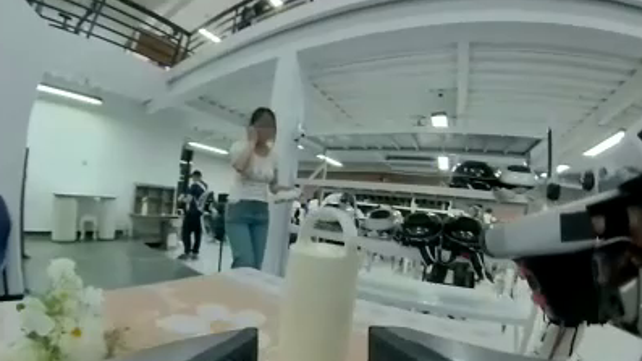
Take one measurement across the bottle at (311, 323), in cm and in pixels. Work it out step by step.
Real size ~ 5.8 cm
Opposite edges: (280, 320), (351, 329)
Size in pixels = sqrt((351 - 280)**2 + (329 - 320)**2) = 72 px
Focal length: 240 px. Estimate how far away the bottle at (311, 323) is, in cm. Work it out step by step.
Distance from the camera = focal length * real size / size in pixels = 240 * 5.8 / 72 = 19.3 cm
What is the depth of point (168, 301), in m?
0.42
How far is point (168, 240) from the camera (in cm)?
449.8
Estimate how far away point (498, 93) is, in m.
2.46
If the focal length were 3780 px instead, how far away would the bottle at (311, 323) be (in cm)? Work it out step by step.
Distance from the camera = focal length * real size / size in pixels = 3780 * 5.8 / 72 = 304.5 cm
